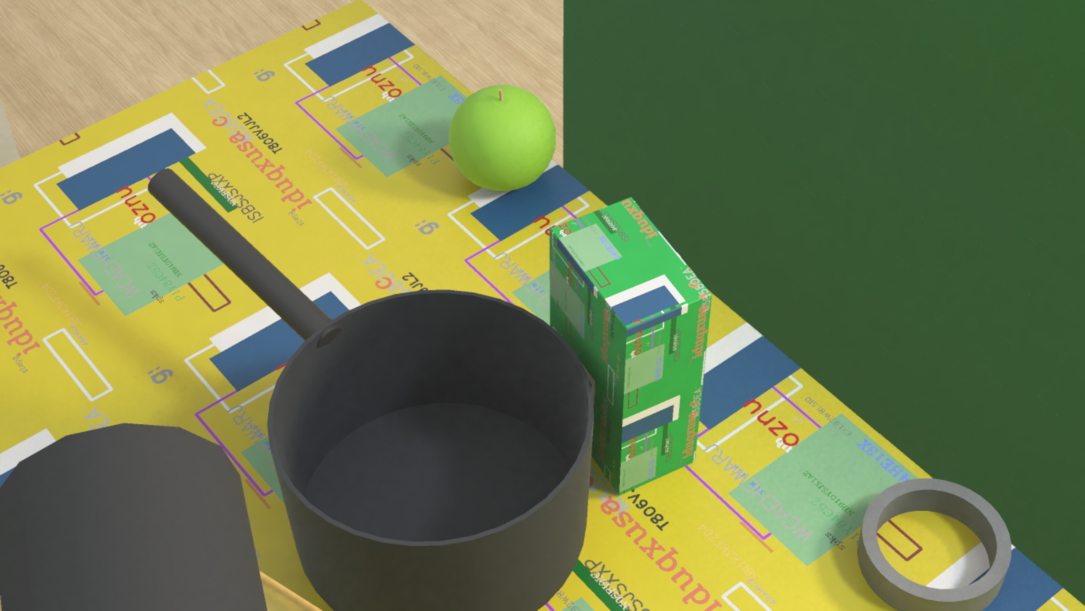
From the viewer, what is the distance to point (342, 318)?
3.434 feet

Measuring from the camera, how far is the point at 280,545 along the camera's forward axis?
1067 millimetres

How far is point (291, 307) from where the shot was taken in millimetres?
1049

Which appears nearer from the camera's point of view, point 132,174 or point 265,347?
point 265,347

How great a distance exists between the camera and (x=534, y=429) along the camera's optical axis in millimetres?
1124

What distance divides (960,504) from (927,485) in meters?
0.025

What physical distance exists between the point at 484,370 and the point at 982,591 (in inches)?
13.95

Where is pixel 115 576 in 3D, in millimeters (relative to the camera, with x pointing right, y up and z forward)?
(-158, -100, 601)

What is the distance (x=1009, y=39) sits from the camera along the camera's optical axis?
46.89 inches

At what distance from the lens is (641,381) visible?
1.010 metres

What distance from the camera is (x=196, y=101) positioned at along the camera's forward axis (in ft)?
4.483

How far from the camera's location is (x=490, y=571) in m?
0.964

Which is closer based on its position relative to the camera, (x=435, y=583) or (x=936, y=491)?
(x=435, y=583)

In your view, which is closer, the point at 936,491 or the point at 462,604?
the point at 462,604

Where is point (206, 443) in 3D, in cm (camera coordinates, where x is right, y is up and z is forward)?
(-13.8, -5.7, 66.9)

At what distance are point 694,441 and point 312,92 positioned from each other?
1.611 ft

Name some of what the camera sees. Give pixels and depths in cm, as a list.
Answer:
- box [632,339]: 97.5 cm

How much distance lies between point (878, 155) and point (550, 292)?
0.434 metres
